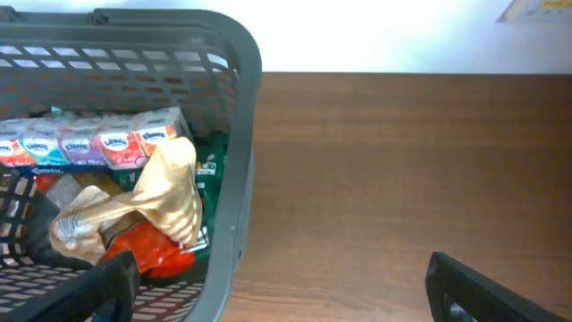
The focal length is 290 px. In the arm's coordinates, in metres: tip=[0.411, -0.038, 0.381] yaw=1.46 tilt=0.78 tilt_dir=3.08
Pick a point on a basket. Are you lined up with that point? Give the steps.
Basket: pixel (116, 62)
Going straight down, the gripper lands at: (295, 266)
Error right in the image ~ -0.205 m
Error up in the image ~ 0.221 m
Image right, in the arm's axes = (cos(yaw), sin(yaw)) = (cos(1.46), sin(1.46)) = (0.111, 0.994)
Image up, in the arm's axes = (-sin(yaw), cos(yaw)) = (-0.994, 0.111)
Move = error right * image right + error up * image up = -0.205 * (0.111, 0.994) + 0.221 * (-0.994, 0.111) = (-0.242, -0.179) m
Goal = tip + move = (0.411, -0.038) + (-0.242, -0.179) = (0.169, -0.217) m
Length of the move = sqrt((-0.242)**2 + (-0.179)**2) = 0.301 m
Lined up (within 0.02 m)? 0.301 >= 0.02, so no
